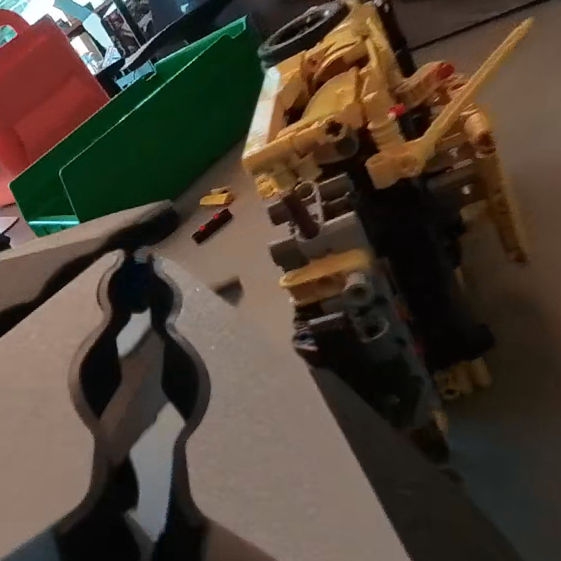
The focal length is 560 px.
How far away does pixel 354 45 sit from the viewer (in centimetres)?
22.5

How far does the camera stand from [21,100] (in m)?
1.023

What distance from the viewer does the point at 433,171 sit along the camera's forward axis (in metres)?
0.239

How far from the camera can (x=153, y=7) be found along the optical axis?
1.482 meters

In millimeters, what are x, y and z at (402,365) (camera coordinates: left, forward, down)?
(-27, 148, 21)

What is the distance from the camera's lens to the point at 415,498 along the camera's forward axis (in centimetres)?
7.8

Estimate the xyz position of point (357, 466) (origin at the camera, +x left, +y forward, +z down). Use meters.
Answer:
(-0.009, 0.081, 0.026)

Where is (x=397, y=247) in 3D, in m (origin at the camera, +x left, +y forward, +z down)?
(-0.033, 0.189, -0.010)

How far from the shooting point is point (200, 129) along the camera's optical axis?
2.022 feet

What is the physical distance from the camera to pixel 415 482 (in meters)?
0.080

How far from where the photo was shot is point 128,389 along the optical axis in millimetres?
142

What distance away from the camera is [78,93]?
1.115m
